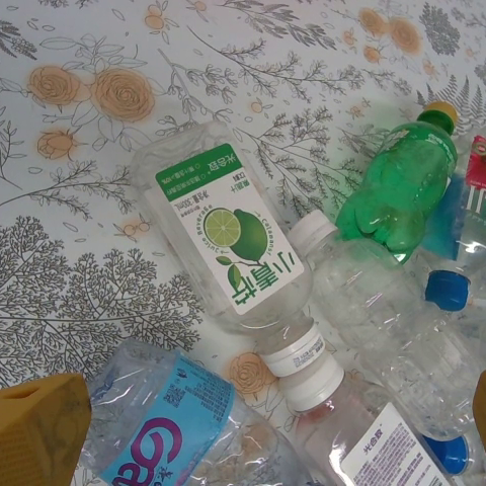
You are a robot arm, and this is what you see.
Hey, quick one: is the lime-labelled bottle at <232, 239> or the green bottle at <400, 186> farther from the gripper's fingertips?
the green bottle
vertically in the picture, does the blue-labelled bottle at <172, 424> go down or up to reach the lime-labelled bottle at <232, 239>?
up
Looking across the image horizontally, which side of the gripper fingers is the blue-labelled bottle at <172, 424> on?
left
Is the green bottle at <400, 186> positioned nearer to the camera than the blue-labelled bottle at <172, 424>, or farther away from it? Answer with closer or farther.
farther
